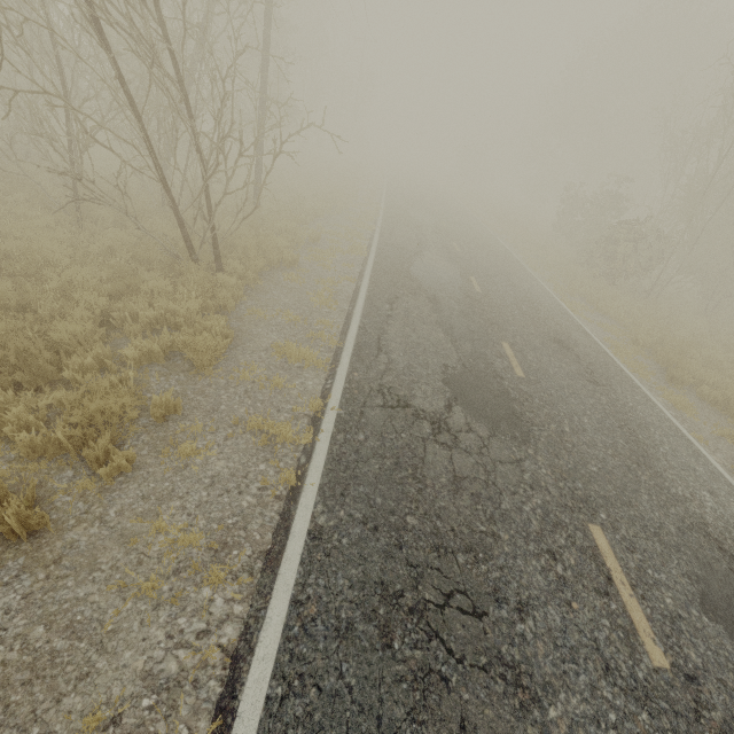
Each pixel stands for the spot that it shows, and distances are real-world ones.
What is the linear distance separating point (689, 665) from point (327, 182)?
24342 millimetres

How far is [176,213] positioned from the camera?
7.11m

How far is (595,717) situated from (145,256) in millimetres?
9963

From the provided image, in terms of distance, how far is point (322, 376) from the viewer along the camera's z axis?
6383 millimetres

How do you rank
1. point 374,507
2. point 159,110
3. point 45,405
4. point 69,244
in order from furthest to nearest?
point 159,110
point 69,244
point 45,405
point 374,507

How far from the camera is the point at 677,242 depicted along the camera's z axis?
1580cm

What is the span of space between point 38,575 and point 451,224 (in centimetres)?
2242

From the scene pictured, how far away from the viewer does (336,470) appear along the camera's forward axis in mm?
4594

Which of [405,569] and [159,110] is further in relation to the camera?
[159,110]

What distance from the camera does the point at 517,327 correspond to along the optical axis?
10.0 m

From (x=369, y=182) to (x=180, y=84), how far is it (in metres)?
26.0

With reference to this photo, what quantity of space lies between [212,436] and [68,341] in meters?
2.60

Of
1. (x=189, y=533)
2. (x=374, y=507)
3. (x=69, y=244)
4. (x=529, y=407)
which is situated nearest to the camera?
(x=189, y=533)

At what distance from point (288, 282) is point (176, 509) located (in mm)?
6725

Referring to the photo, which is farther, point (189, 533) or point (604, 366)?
point (604, 366)

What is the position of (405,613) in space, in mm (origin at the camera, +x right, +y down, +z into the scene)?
(353, 2257, 3367)

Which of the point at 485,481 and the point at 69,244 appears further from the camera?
the point at 69,244

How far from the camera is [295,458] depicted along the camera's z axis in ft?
15.5

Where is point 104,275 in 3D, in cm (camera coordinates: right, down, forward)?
(-514, -179, 719)

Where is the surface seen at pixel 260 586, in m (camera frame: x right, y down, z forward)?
(-0.98, 2.03, 3.39)

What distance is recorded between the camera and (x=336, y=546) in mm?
3773

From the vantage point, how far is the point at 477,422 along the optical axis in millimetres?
5984

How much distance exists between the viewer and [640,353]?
11.4m
